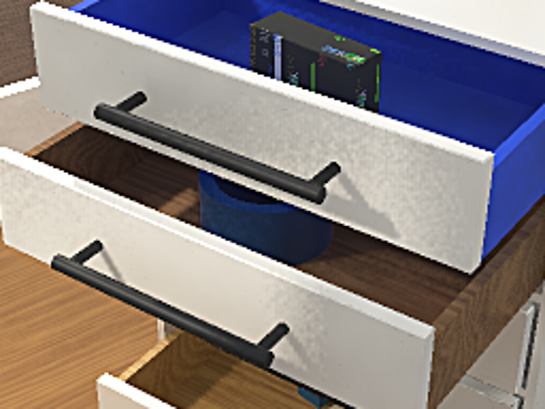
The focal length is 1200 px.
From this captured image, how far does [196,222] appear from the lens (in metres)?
0.887

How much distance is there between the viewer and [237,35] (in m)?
0.947

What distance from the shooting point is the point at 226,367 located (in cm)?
114.7

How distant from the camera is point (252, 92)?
72.8 cm

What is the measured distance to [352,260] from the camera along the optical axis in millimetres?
848

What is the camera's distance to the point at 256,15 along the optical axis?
3.171ft
